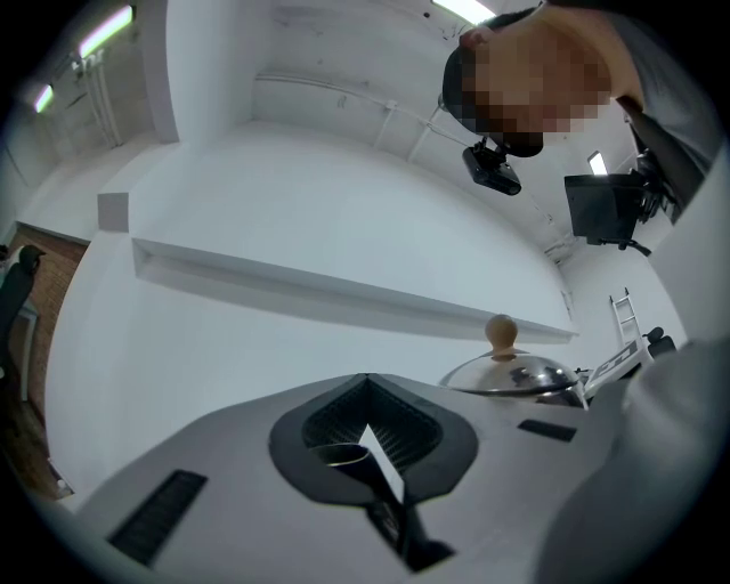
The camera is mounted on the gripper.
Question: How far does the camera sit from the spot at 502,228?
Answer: Roughly 159.5 cm.

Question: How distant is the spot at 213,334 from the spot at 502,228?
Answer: That's roughly 260.4 cm.

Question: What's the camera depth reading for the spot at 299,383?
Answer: Approximately 63.8 cm.

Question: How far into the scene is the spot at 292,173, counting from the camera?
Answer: It's roughly 86.5 cm from the lens.

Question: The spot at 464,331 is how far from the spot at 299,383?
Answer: Approximately 102.2 cm.

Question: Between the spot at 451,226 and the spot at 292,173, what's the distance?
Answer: About 112.8 cm, straight-line.

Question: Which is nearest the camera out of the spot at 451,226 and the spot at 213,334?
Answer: The spot at 213,334 is nearer.

